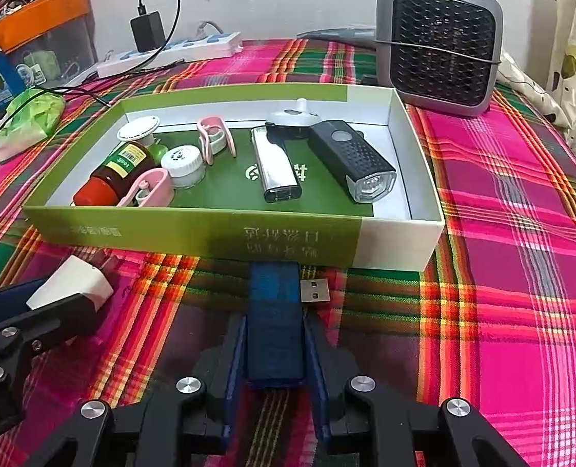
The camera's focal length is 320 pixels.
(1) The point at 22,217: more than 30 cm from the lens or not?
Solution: No
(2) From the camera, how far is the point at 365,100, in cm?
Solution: 22.6
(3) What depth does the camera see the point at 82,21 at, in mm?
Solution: 477
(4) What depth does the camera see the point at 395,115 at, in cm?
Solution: 21.3
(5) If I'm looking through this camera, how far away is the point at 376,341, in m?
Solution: 0.125
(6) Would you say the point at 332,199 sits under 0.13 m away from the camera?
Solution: No
